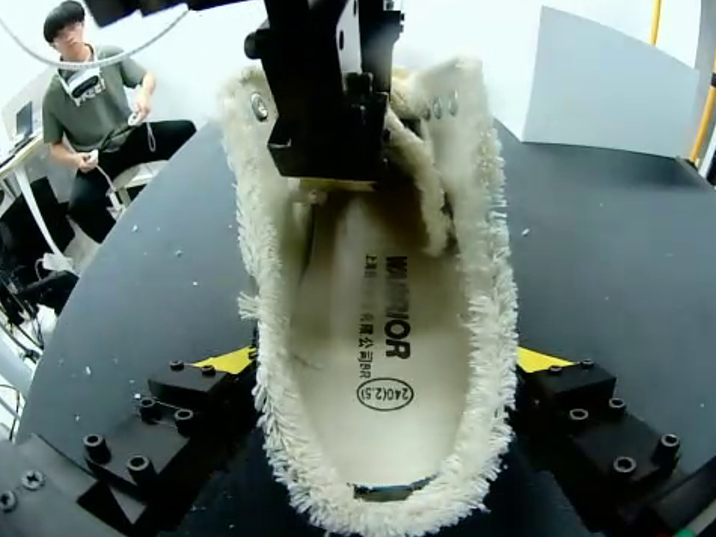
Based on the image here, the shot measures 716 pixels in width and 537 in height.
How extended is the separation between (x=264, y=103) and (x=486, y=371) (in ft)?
0.359

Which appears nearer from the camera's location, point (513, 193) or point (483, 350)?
point (483, 350)

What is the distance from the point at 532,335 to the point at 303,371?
0.100 m

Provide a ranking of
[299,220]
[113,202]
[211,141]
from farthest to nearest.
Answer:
[113,202], [211,141], [299,220]

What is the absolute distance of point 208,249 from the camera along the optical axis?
18.1 cm

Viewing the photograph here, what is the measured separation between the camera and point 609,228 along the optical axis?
0.562 feet

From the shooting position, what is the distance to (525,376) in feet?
0.247

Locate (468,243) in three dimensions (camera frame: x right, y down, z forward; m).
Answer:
(0.031, -0.007, 0.087)

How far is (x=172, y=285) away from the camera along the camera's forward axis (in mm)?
161

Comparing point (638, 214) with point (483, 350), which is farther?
point (638, 214)

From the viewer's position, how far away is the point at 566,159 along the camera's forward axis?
9.53 inches

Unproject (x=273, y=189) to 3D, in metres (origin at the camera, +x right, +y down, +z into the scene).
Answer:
(-0.028, -0.026, 0.100)

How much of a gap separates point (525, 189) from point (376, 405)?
193mm

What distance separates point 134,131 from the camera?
3.427 ft

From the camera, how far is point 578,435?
0.050m

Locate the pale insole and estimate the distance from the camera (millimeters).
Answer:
(374, 331), 112 millimeters

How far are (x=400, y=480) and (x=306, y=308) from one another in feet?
0.230

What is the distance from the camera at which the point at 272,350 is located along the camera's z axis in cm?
7.9
